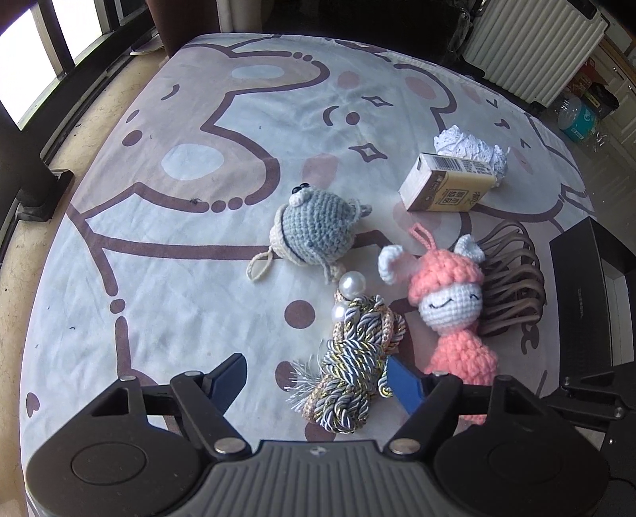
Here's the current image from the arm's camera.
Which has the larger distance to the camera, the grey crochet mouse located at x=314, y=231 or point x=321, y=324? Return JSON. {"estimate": "point x=321, y=324"}
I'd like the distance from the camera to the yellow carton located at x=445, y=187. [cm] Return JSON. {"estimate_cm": 21.4}
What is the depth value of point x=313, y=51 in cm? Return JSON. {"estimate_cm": 31.6}
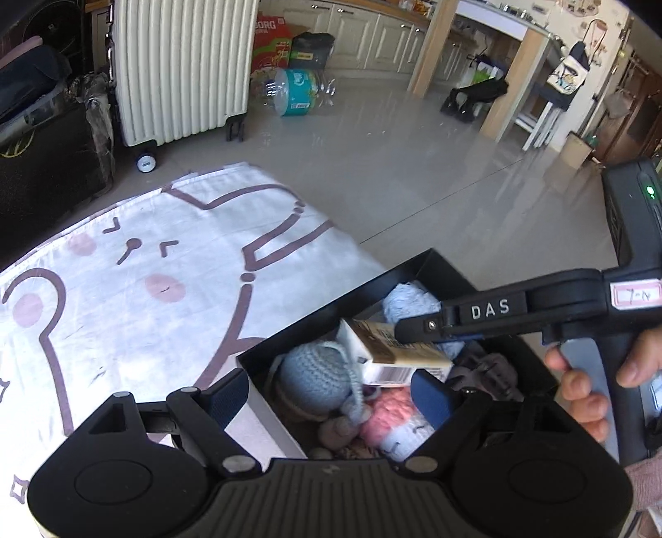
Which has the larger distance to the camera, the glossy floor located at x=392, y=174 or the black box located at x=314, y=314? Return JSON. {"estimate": "glossy floor"}
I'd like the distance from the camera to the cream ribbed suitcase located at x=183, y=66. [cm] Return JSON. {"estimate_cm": 49.1}
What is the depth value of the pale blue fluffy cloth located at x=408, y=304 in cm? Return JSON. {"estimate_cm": 26.0}
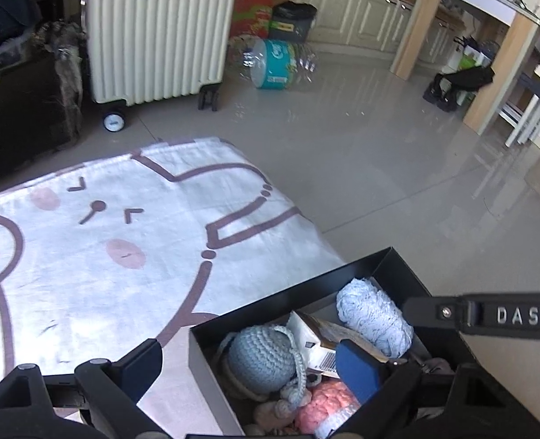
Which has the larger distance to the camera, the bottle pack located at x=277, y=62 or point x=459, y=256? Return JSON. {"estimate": "bottle pack located at x=277, y=62"}
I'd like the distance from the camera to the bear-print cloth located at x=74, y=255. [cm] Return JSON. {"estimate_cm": 28.7}
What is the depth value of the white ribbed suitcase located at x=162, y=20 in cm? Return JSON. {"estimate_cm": 63.0}
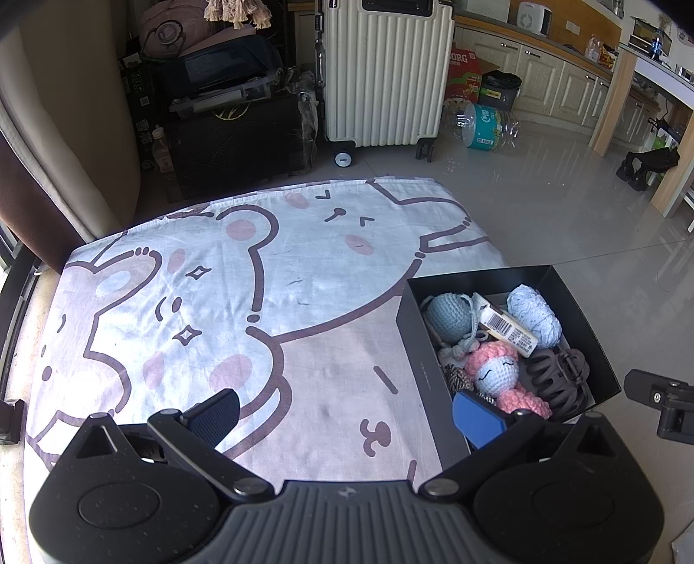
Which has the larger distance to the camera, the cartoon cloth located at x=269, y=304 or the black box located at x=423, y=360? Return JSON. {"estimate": "cartoon cloth"}
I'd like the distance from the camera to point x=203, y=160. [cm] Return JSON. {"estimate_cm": 69.0}
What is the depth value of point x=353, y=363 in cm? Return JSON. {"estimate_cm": 32.9}
